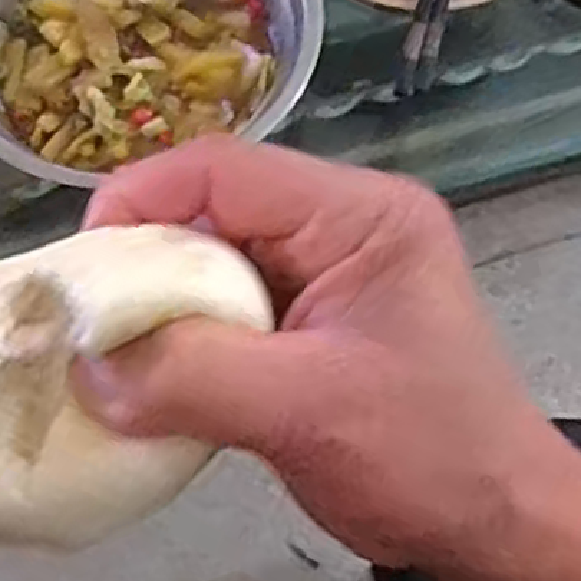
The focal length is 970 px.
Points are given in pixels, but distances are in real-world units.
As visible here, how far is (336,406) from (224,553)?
652mm

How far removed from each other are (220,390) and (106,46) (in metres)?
0.293

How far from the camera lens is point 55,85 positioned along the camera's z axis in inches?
17.89

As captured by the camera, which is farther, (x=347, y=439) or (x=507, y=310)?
(x=507, y=310)

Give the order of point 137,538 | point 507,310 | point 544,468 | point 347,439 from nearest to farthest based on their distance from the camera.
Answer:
point 347,439, point 544,468, point 137,538, point 507,310

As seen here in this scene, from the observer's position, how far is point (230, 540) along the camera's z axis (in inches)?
32.86

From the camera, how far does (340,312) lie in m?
0.230

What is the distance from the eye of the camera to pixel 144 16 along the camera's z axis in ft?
1.559

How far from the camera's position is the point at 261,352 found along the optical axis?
210 mm

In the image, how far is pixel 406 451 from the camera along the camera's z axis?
220mm

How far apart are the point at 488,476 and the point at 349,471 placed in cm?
3.3

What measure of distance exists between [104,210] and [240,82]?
246mm

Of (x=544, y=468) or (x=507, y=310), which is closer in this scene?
(x=544, y=468)

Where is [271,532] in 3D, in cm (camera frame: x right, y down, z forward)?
(-1.8, 20.1, 84.0)

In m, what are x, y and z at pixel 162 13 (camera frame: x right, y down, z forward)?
(-0.064, -0.140, 0.477)

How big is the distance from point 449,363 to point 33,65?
0.308 meters

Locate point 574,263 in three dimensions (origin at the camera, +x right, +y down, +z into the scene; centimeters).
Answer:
(26.3, -2.8, 95.6)

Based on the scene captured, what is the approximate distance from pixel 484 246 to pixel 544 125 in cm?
18.3

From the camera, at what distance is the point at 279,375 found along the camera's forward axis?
211 millimetres

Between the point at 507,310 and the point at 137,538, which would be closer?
the point at 137,538

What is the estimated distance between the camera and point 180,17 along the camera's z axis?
479 mm

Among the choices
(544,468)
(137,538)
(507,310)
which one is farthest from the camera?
(507,310)

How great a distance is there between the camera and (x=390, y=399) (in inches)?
8.61
